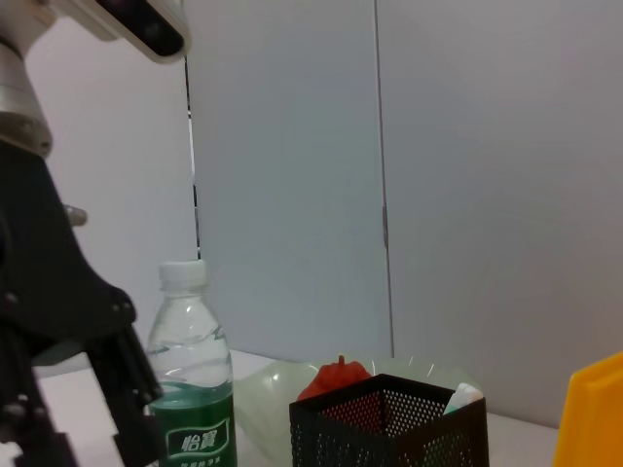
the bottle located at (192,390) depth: 398 millimetres.
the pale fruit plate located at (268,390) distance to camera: 556 millimetres.
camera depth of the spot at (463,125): 602 millimetres.
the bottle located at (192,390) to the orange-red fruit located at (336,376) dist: 149 millimetres.
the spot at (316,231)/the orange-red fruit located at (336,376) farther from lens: The spot at (316,231).
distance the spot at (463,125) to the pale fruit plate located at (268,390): 327 millimetres.
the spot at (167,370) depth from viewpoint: 399 millimetres.
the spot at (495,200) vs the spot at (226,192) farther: The spot at (226,192).
